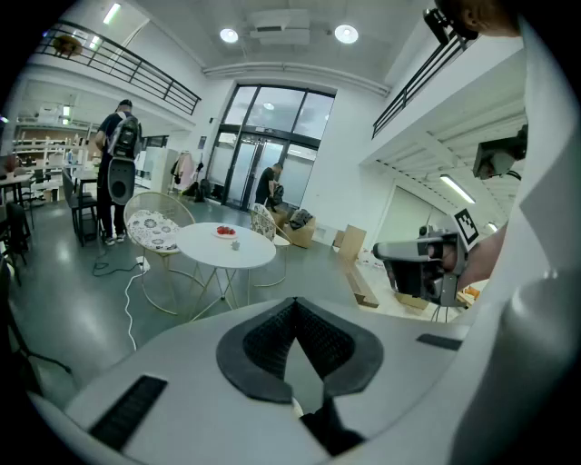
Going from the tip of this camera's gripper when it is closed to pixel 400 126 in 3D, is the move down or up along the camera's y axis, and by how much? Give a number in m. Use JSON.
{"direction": "up", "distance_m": 1.591}

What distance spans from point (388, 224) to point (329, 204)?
185.5 cm

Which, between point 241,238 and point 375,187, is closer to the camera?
point 241,238

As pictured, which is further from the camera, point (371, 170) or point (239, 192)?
point (239, 192)

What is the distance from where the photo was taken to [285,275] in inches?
67.46

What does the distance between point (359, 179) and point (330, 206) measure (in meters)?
1.067

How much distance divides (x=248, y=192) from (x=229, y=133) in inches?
85.89

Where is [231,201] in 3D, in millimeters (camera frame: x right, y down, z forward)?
(-1954, -1045, 4211)

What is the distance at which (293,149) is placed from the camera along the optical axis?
142.16 inches

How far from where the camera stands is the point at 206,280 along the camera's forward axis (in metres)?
1.153

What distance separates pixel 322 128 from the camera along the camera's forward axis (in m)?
3.349

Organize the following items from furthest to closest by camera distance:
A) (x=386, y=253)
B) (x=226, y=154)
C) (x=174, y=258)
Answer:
(x=226, y=154) > (x=174, y=258) > (x=386, y=253)

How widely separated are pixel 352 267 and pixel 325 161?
276.3 cm

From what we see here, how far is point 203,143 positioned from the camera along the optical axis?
3534mm

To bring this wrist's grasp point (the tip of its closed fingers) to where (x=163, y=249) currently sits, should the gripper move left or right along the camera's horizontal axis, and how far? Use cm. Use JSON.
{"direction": "left", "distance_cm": 75.5}

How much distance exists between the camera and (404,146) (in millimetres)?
1727

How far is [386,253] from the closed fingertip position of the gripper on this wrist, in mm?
161

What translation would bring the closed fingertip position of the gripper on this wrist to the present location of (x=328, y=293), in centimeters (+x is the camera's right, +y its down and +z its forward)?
(44.3, 70.3, 148.9)

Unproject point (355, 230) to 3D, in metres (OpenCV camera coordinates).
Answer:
(1.728, -0.080, 3.545)

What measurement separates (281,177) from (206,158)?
261.9 cm

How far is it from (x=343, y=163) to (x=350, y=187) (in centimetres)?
65.8

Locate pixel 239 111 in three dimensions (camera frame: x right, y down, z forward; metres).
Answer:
(-1.742, -4.038, 3.491)

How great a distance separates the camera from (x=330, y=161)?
10.884 ft

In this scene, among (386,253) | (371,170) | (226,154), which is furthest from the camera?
(226,154)

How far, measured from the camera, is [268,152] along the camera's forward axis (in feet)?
12.235

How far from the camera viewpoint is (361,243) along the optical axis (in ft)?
11.702

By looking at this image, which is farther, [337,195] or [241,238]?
[337,195]
